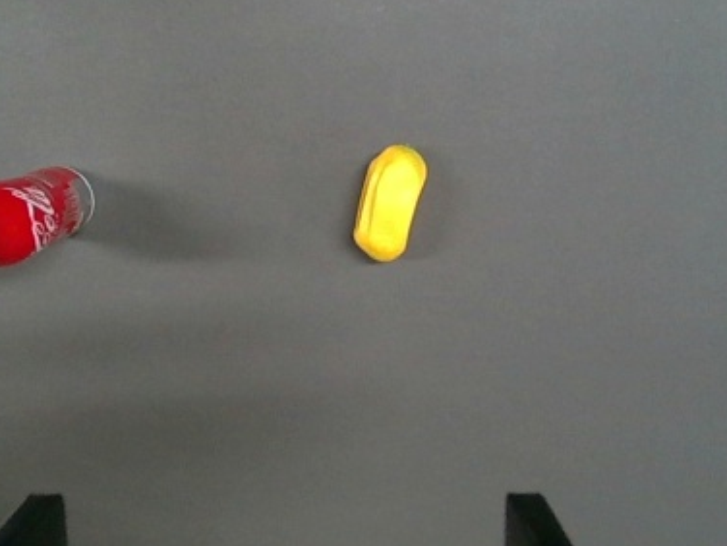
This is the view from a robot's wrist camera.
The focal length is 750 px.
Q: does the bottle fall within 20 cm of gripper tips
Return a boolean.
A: false
